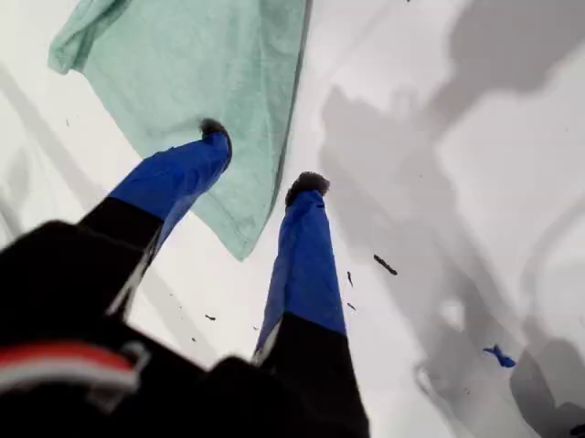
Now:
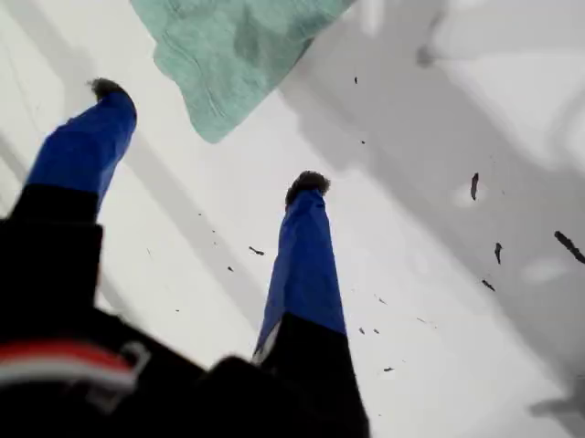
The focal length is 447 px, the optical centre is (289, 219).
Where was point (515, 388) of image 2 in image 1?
[393, 384]
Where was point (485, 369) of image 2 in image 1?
[369, 370]
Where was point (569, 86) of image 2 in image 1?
[356, 140]
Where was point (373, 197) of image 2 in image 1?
[270, 236]
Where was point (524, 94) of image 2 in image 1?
[336, 149]
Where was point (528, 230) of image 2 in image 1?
[363, 240]
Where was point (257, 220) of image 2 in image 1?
[199, 272]
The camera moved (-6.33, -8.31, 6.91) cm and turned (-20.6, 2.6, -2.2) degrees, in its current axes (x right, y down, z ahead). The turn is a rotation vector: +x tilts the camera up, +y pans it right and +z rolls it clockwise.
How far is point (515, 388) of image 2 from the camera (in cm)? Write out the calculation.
Same point in image 1: (393, 384)
Lens distortion: small
Corrected for the turn = (393, 384) rotated by (20.6, -2.6, 2.2) degrees = (363, 219)
Parallax in y = 219 - 388 = -169 px
Pixels from centre = 219 - 219 = 0 px
Depth = (focal length * move down - pixels from centre * move ahead) / parallax = (447 * (-8.31) - 0 * 6.91) / (-169) = (-3714.57 - 0) / (-169) = -3714.57 / (-169) = 22.0 cm
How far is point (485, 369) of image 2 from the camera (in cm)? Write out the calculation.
Same point in image 1: (369, 370)
Lens distortion: small
Corrected for the turn = (369, 370) rotated by (20.6, -2.6, 2.2) degrees = (342, 206)
Parallax in y = 206 - 369 = -163 px
Pixels from centre = 206 - 219 = -13 px
Depth = (focal length * move down - pixels from centre * move ahead) / parallax = (447 * (-8.31) - (-13) * 6.91) / (-163) = (-3714.57 - (-89.83)) / (-163) = -3624.74 / (-163) = 22.2 cm
